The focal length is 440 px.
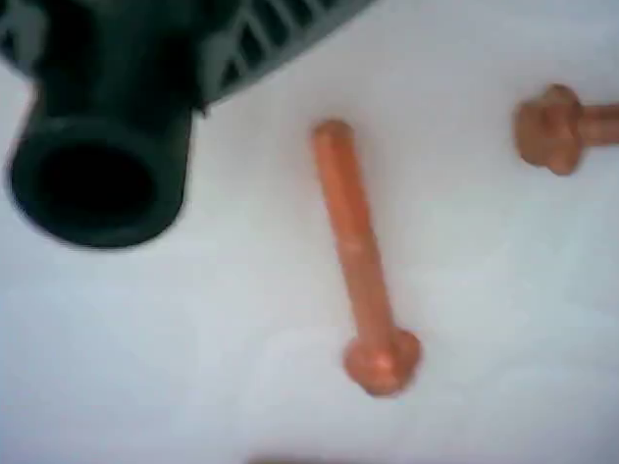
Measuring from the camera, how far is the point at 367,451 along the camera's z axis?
0.544 ft

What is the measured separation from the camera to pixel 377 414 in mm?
164

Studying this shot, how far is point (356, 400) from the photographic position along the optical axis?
6.43 inches

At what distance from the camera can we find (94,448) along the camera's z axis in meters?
0.166

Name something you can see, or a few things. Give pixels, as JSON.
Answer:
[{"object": "loose bolt", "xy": [360, 257]}, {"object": "black sleeve", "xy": [95, 183]}]

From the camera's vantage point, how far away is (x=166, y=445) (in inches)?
6.56

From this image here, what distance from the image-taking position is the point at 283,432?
6.54 inches
